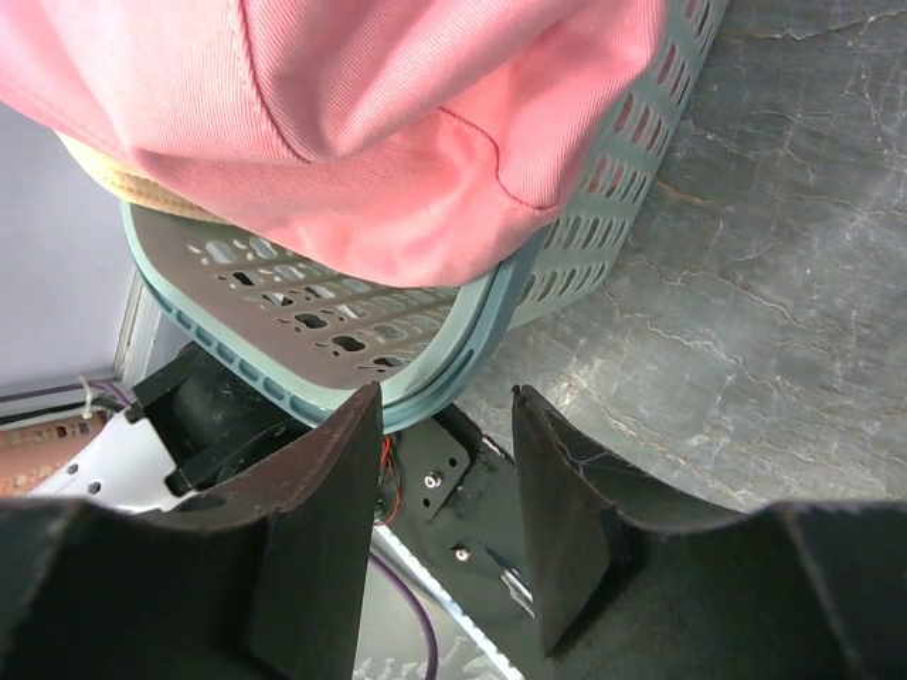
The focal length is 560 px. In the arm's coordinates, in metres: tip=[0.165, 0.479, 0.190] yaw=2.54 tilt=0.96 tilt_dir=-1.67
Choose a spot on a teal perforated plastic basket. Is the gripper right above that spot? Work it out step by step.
Teal perforated plastic basket: pixel (355, 326)
Where the gripper would land: (636, 348)
Offset right in the picture ≈ -0.080 m
Offset up in the picture ≈ 0.016 m
Picture right, in the arm's axes = (cos(yaw), sin(yaw)) = (cos(2.54), sin(2.54)) = (-0.824, 0.566)
Picture up, in the arm's axes = (-sin(yaw), cos(yaw)) = (-0.566, -0.824)
Move = offset right × picture right + offset up × picture up = -0.080 × (-0.824, 0.566) + 0.016 × (-0.566, -0.824) = (0.057, -0.058) m
Goal = tip + move = (0.165, 0.479) + (0.057, -0.058) = (0.222, 0.421) m
Distance to move = √(0.057² + (-0.058)²) = 0.081 m
Lined up (within 0.02 m)? 0.081 ≥ 0.02, so no
